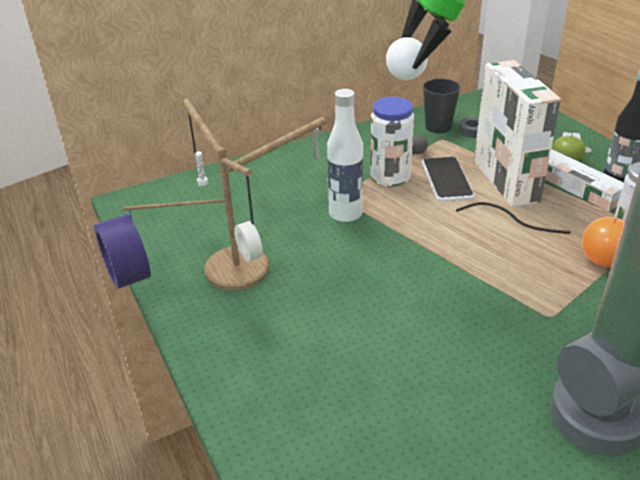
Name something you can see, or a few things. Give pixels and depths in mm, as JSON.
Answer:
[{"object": "ball", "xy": [404, 59], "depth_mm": 934}]

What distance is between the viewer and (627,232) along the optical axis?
0.687 meters

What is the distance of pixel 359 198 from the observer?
1203 millimetres

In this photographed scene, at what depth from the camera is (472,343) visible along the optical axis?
3.200 feet

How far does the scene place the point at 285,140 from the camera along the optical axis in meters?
1.025

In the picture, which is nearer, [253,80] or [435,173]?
[435,173]

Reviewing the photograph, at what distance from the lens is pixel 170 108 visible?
1.437 metres

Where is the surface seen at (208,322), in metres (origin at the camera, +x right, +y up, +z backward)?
(-0.166, -0.123, -1.026)

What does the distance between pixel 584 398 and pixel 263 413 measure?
39.2 cm

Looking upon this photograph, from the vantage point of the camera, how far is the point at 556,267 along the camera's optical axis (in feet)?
3.610

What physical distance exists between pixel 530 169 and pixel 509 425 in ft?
1.649

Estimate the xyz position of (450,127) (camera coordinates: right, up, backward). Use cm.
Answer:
(27.8, 24.0, -146.9)

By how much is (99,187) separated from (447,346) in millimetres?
848

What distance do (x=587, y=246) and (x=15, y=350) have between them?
1871 millimetres

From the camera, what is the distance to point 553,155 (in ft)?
4.276

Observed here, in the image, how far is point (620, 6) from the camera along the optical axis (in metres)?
1.504

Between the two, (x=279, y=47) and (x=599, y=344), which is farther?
(x=279, y=47)

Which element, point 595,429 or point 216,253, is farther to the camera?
point 216,253
